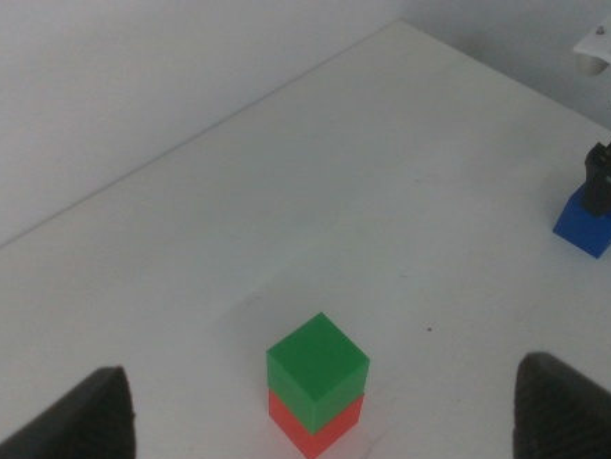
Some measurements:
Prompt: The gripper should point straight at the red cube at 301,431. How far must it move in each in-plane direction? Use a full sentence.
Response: To aim the arm at the red cube at 301,431, jog it 0.3 inches left and 8.7 inches down.

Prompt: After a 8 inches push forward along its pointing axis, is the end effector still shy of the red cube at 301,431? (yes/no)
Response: yes

